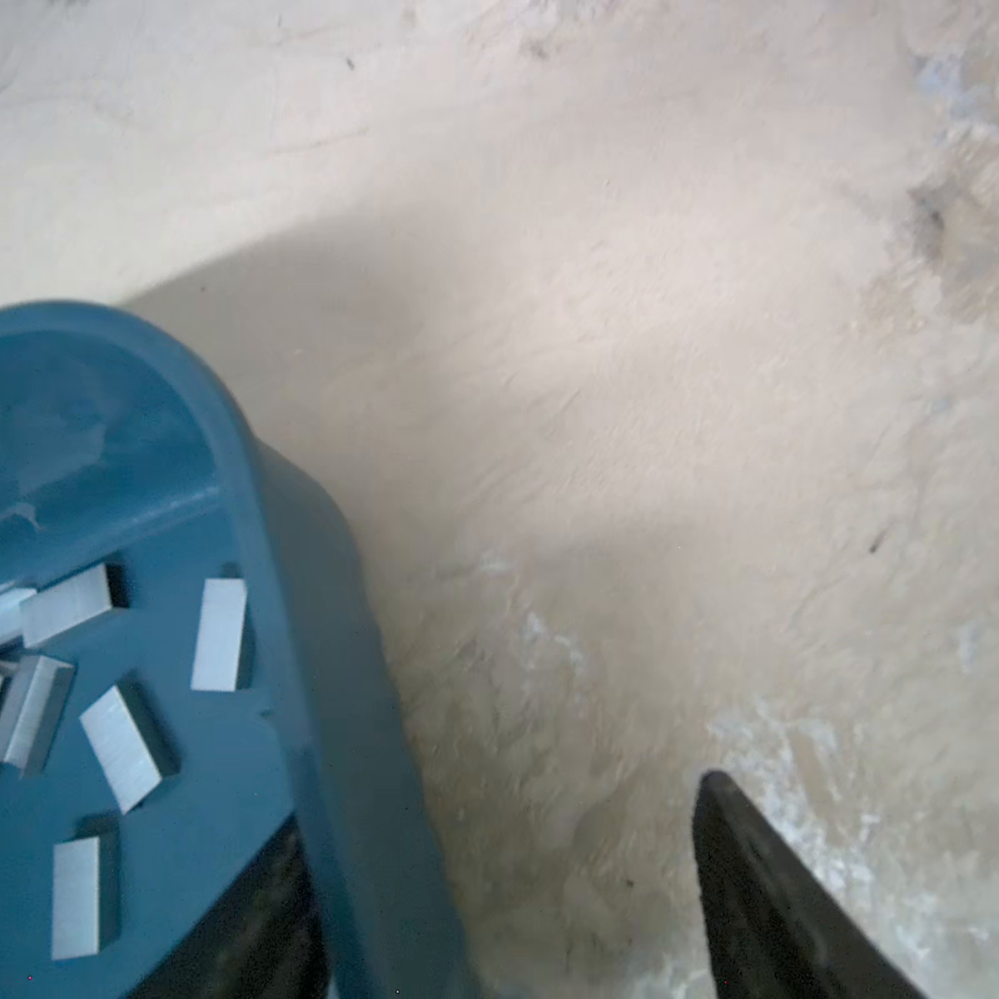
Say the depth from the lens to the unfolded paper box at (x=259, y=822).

No unfolded paper box in view, so I can't say.

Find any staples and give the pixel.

(x=120, y=748)

